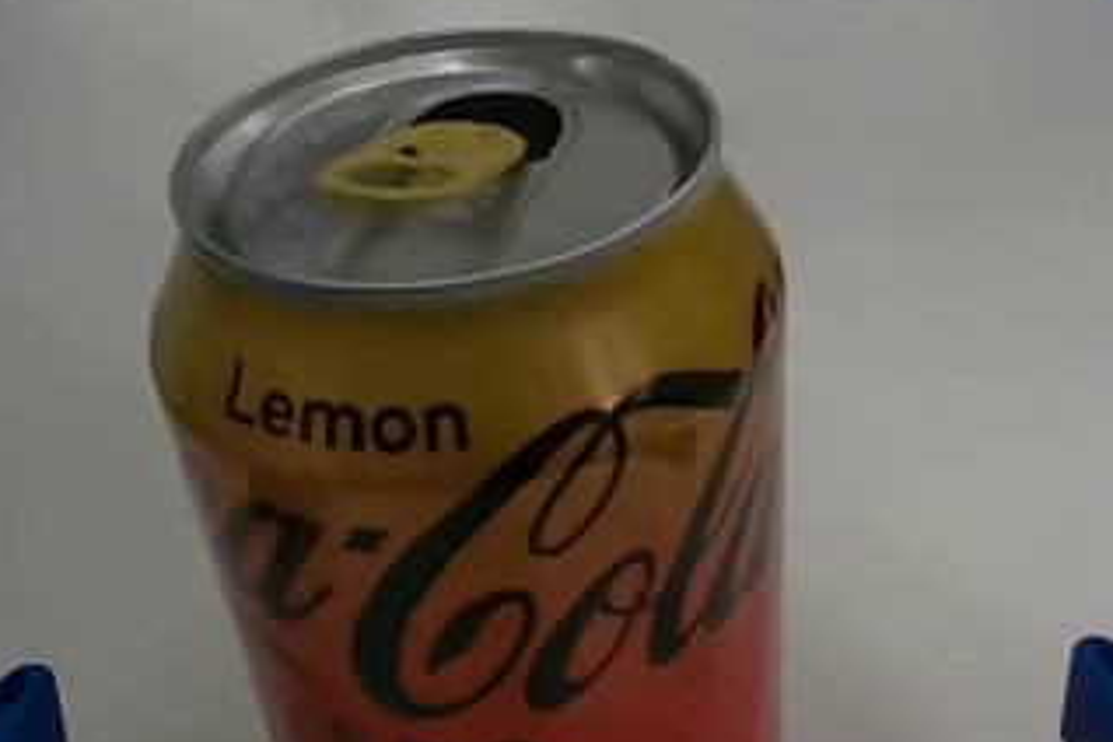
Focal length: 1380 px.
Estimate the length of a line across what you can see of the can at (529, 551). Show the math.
Real size ≈ 6.1 cm
Edge pixels: (211, 551), (782, 551)
Size in the image = 782 − 211 = 571 px
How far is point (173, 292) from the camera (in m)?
0.130
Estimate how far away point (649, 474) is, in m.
0.124
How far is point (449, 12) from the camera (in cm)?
48.9
